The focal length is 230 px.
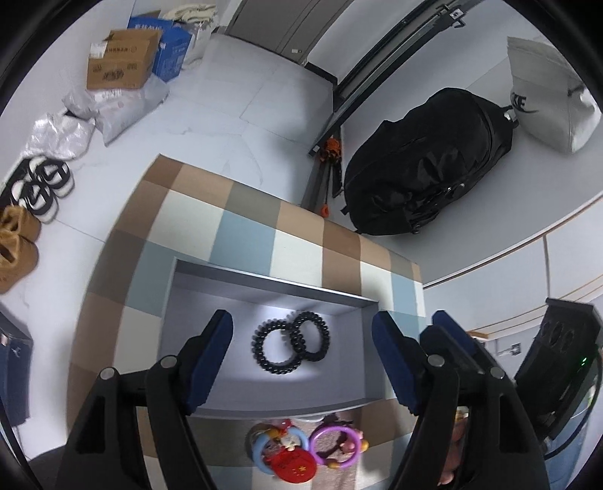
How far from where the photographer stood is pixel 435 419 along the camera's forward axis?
0.044 metres

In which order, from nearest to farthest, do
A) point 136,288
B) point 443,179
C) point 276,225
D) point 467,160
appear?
point 136,288, point 276,225, point 467,160, point 443,179

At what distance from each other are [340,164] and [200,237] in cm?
99.8

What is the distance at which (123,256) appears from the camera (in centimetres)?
15.8

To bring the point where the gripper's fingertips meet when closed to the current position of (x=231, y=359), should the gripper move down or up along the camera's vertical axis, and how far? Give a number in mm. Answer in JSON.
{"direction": "down", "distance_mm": 52}

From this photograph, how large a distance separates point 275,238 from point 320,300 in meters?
0.090

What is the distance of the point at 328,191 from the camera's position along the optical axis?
100.6cm

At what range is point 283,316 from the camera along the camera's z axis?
21.9 centimetres

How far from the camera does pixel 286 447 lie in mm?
158

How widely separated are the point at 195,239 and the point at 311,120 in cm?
131.8

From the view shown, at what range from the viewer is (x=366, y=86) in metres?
0.703

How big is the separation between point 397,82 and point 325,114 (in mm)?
666

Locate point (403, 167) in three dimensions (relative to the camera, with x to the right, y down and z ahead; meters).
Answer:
(0.210, -0.185, 0.421)

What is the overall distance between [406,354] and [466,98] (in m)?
0.532

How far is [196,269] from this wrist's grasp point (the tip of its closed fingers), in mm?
76

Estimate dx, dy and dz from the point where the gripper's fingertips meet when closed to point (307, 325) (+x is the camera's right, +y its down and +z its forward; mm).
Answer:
(7, 35, 97)

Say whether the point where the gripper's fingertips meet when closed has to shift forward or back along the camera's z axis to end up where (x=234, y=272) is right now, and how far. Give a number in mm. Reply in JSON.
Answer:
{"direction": "forward", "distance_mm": 20}

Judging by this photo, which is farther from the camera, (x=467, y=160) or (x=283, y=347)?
(x=467, y=160)

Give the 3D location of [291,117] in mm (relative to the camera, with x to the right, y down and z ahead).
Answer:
(-56, -791, 1143)

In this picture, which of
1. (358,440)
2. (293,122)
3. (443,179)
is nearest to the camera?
(358,440)

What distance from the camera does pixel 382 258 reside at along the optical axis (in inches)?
13.39

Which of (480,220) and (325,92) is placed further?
(325,92)

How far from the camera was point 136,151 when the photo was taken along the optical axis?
60.1 centimetres

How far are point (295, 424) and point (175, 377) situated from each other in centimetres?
16.8

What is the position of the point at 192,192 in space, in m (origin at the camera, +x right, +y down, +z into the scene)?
(-0.114, -0.068, 0.219)

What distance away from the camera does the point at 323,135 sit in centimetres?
94.1

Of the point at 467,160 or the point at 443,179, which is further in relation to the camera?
the point at 443,179
